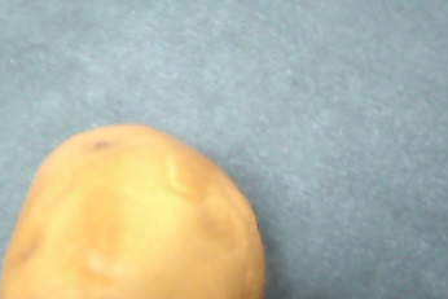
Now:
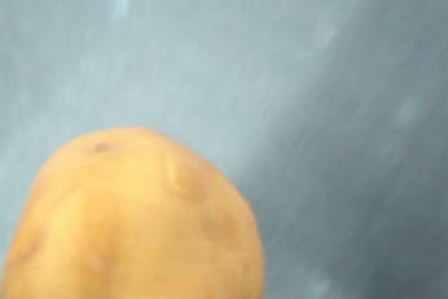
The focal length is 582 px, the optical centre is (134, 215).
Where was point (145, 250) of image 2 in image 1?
moved
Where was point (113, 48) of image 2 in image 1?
[261, 16]
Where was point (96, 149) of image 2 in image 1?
moved
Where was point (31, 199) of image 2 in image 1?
moved
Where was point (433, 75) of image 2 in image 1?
out of view
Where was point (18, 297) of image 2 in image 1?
moved
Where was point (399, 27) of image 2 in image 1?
out of view
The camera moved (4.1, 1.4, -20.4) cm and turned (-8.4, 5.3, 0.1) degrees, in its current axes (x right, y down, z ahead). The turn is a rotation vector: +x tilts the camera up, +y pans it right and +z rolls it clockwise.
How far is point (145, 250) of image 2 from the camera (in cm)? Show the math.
Match in image 1: it moved, so can't triangulate
Estimated depth: about 10.3 cm
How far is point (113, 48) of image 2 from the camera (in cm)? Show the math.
Match in image 1: (261, 16)
Lens distortion: small
With the camera's turn undone = (261, 16) rotated by (8.4, -5.3, -0.1) degrees = (211, -81)
Disparity in y = -81 - 48 = -129 px
Pixels from centre = -81 - 215 = -296 px
Depth = (focal length * move down - pixels from centre * move ahead) / disparity = (582 * 1.4 - (-296) * (-20.4)) / (-129) = (814.8 - 6038.4) / (-129) = -5223.6 / (-129) = 40.5 cm
